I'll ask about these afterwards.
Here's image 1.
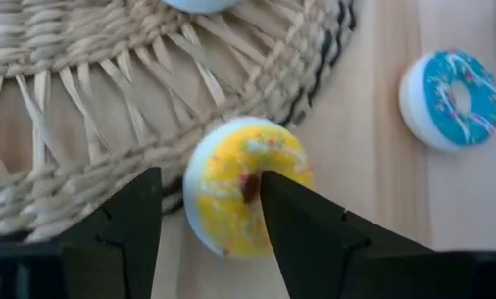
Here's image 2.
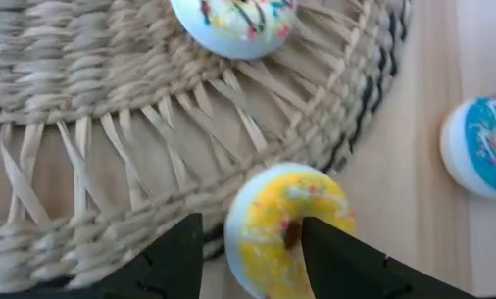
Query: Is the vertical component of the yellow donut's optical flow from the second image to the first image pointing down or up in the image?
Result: Up
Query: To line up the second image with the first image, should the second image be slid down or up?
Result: Up
